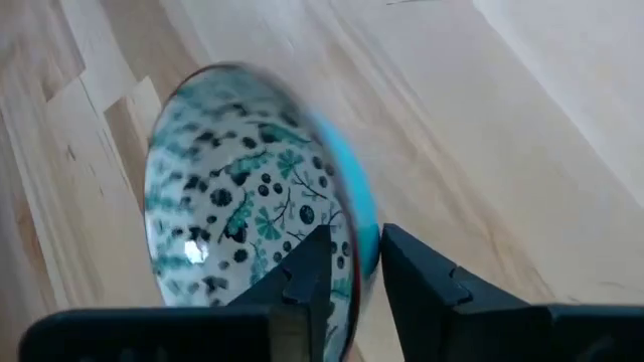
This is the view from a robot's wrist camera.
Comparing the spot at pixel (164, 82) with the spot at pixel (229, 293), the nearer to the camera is the spot at pixel (229, 293).
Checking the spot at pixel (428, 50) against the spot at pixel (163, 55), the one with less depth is the spot at pixel (428, 50).
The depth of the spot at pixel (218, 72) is 12.3 cm.
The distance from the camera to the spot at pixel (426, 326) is 6.8 cm.
